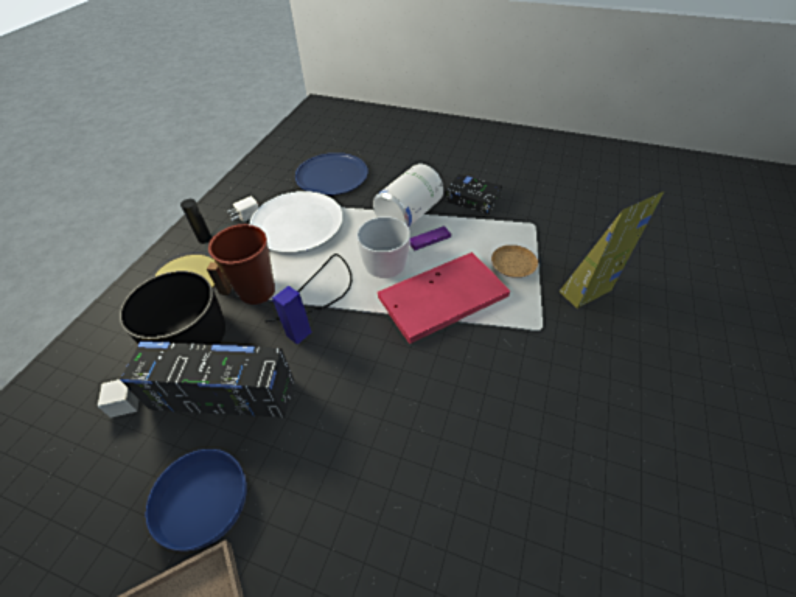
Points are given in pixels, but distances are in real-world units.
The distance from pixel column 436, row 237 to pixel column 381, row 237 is 0.091 m.
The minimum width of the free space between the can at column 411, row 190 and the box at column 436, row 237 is 0.015 m.
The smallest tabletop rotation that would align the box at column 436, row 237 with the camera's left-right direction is 27 degrees.
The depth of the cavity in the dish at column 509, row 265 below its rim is 0.008 m.
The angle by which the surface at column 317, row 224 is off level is 0 degrees.
